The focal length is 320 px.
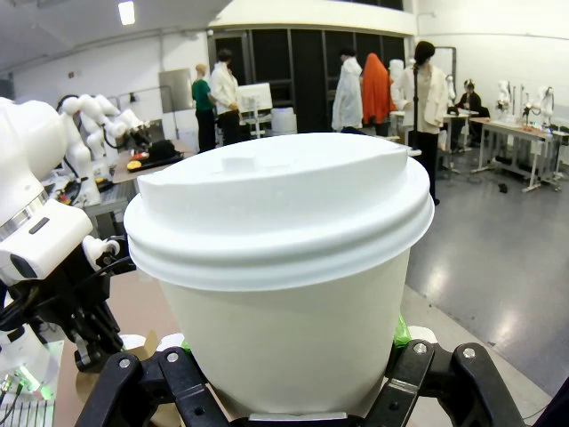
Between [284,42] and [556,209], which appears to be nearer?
[556,209]

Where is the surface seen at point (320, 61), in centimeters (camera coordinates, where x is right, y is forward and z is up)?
(74.7, 610.3, 326.3)

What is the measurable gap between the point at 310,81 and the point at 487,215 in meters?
4.516

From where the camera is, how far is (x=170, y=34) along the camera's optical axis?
511.0cm

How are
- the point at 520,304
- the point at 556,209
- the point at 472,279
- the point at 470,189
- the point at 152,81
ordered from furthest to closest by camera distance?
1. the point at 152,81
2. the point at 470,189
3. the point at 556,209
4. the point at 472,279
5. the point at 520,304

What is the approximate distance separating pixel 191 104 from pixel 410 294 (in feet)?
17.318

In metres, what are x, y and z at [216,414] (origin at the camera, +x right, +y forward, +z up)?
(-0.018, 0.076, -0.053)

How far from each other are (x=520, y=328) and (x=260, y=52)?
6000 mm

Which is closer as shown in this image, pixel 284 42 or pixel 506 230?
pixel 506 230

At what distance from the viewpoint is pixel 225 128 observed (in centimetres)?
420.7

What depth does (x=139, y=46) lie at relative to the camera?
496.2 centimetres

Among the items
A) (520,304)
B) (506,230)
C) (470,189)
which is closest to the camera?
(520,304)

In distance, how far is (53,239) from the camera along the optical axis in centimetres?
19.8

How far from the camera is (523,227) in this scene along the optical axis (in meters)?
2.744

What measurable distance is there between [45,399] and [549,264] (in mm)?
3297

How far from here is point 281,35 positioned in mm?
5658

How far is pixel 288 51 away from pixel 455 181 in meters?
4.025

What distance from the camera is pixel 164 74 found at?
5.340m

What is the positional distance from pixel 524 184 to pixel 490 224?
1781 mm

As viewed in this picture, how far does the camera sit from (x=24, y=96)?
4265 millimetres

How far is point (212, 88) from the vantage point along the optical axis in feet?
12.892

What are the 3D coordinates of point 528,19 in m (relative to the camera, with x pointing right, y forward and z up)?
(4.448, 3.783, 3.666)

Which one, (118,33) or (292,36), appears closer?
(118,33)
